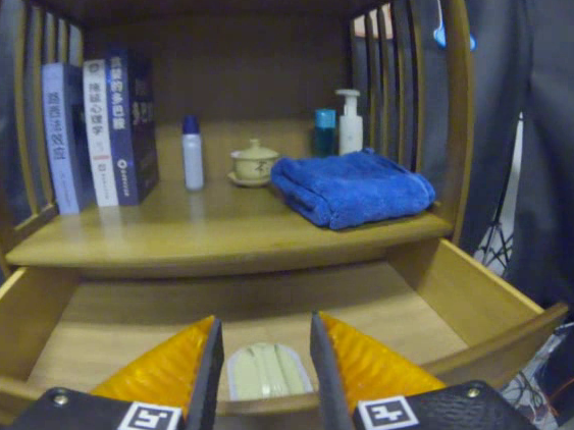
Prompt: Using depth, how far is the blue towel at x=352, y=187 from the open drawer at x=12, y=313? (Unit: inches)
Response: Roughly 16.0 in

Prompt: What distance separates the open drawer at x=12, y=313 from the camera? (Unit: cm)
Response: Roughly 24.3 cm

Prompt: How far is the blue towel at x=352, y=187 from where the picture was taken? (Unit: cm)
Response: Roughly 37.2 cm

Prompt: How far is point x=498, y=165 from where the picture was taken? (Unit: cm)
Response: Roughly 91.7 cm

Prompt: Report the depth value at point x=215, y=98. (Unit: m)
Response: Roughly 0.584 m

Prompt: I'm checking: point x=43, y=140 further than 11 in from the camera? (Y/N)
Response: Y

